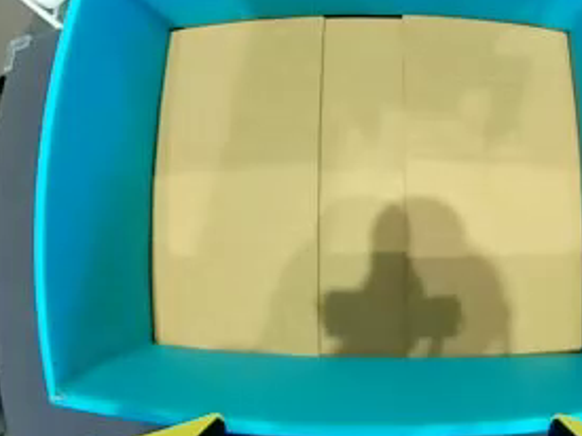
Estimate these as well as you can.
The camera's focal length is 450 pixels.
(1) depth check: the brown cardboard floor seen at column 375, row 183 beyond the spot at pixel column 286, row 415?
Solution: yes
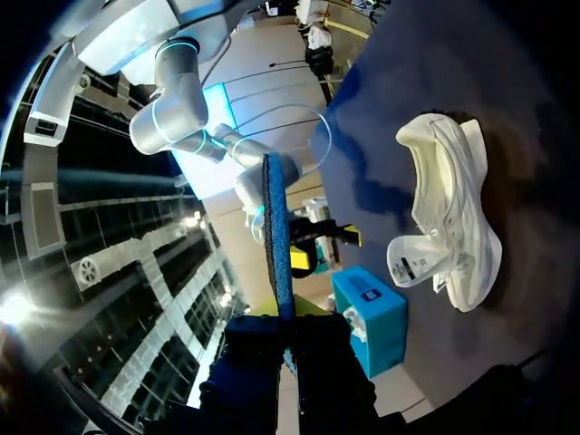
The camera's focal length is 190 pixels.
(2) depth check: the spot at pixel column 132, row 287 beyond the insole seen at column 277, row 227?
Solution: yes
